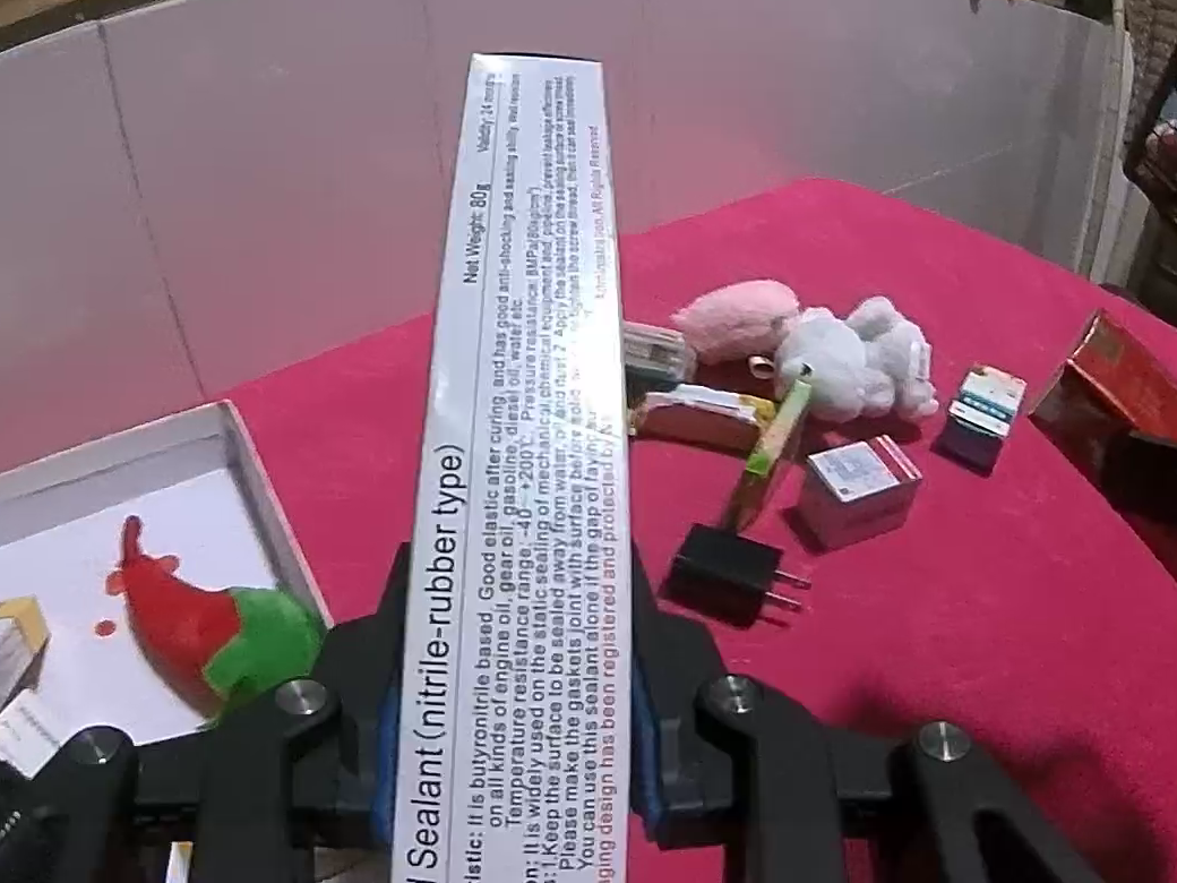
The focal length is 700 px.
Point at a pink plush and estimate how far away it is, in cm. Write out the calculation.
Pixel: (738, 315)
Opposite edges: (730, 284), (744, 358)
Span in the image = √((744 - 730)² + (358 - 284)²) = 75 px
True span ≈ 4.3 cm
Distance from the camera = focal length × true span / span in the image = 700 × 4.3 / 75 = 40.1 cm
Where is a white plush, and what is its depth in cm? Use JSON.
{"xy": [857, 360], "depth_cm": 34.1}
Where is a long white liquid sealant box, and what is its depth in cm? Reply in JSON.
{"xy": [523, 479], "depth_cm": 9.3}
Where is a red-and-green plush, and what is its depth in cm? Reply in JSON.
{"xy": [206, 620], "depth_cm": 23.1}
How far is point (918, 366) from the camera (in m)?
0.334
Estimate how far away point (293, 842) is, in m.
0.056
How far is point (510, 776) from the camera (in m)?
0.074
